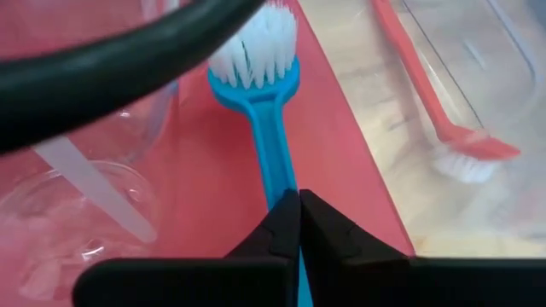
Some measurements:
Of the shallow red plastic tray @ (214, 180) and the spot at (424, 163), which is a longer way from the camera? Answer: The spot at (424, 163) sits farther back.
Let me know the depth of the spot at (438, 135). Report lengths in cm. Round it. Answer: About 21 cm from the camera.
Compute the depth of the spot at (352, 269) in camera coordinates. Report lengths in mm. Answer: It's 53 mm away.
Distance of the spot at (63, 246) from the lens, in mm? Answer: 147 mm from the camera.
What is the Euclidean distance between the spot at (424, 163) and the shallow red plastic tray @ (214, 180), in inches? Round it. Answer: 6 in or so.
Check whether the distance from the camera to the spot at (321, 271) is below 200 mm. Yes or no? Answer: yes
